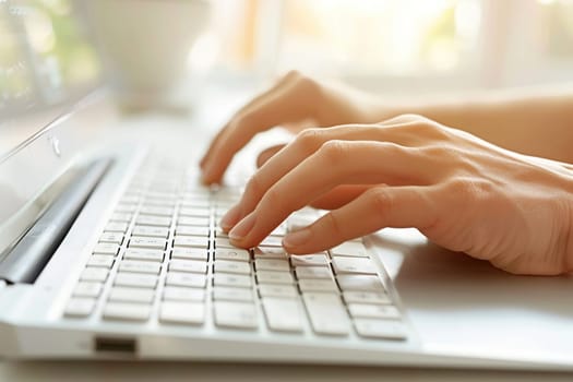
**Along the viewing direction, how far away is the keyboard key at (x=381, y=329) (m)?**
0.288

**How long is the keyboard key at (x=381, y=329) in actual size (m)?**
0.015

